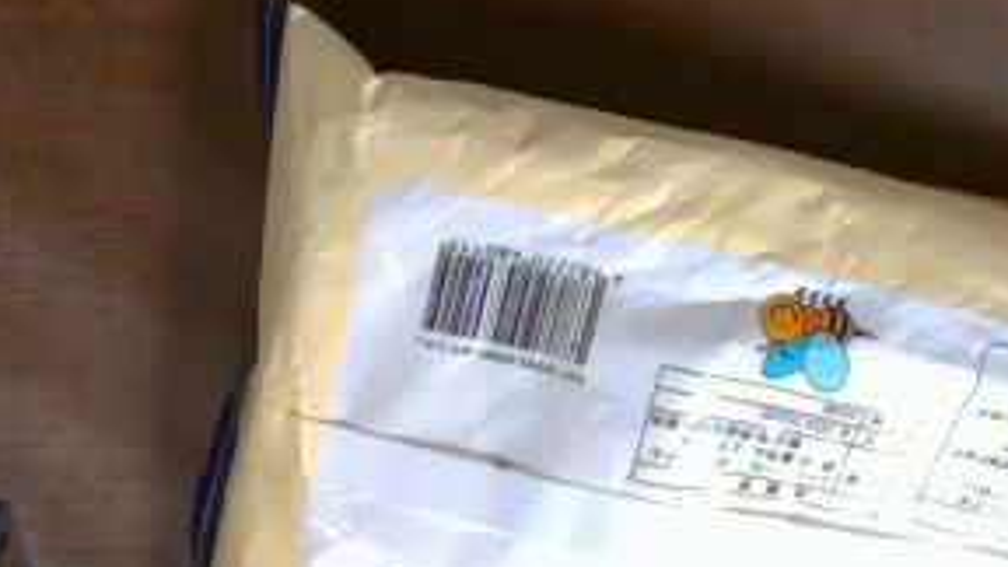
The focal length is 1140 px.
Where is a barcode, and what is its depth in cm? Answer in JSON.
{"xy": [516, 299], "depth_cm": 16.5}
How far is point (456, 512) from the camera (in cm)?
17.6
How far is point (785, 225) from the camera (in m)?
0.166
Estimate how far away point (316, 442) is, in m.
0.172
